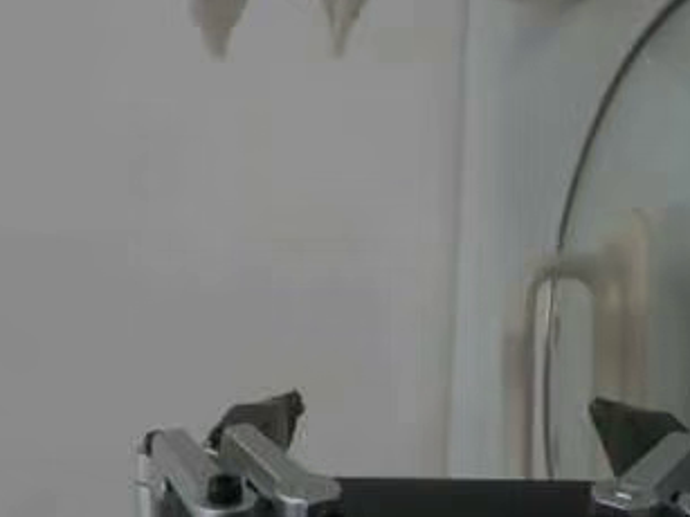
How far back from the lens is pixel (16, 342)? Report lengths in centimeters. Return JSON. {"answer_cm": 62.9}
the depth at pixel (387, 212)? Report lengths in centimeters. Return JSON. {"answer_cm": 64.1}
Depth of pixel (367, 340) from the viewer? Report lengths in centimeters. Return JSON. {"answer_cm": 63.6}
Please report the distance between the lens and pixel (77, 434). Report lengths in centimeters. Return JSON. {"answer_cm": 62.7}
please estimate depth for pixel (336, 288)
Report lengths in centimeters. Return JSON. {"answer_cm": 63.7}
